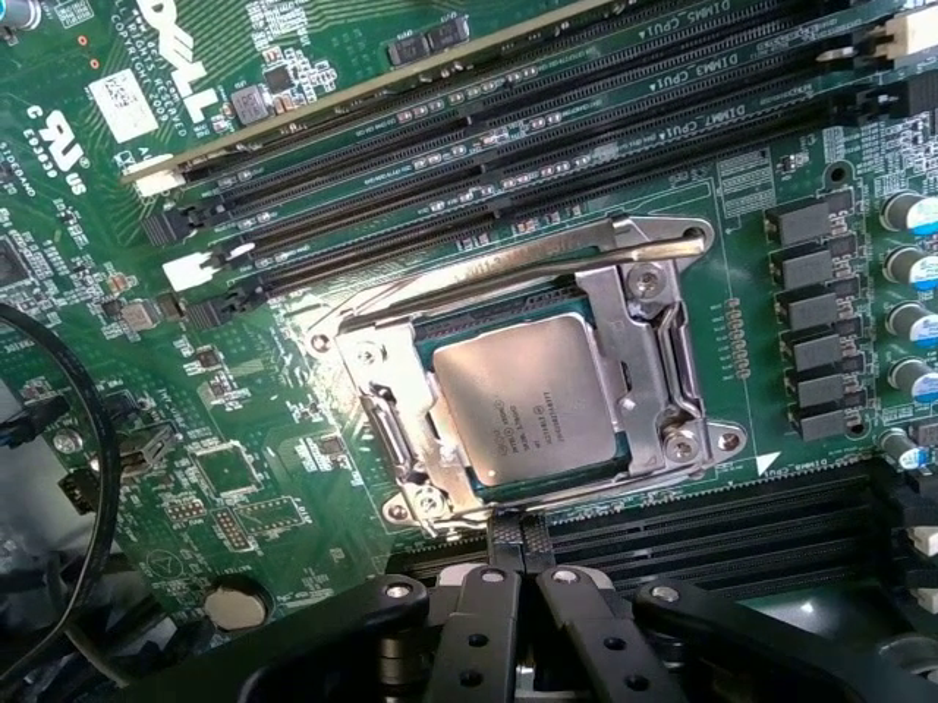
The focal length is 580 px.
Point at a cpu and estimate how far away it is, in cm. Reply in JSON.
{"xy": [531, 415], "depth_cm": 14.6}
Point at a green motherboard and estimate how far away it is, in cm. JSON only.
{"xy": [295, 425], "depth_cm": 16.3}
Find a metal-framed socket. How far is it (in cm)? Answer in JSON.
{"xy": [663, 352], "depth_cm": 13.9}
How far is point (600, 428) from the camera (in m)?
0.146
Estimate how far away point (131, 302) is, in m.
0.151
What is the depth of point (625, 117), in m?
0.122
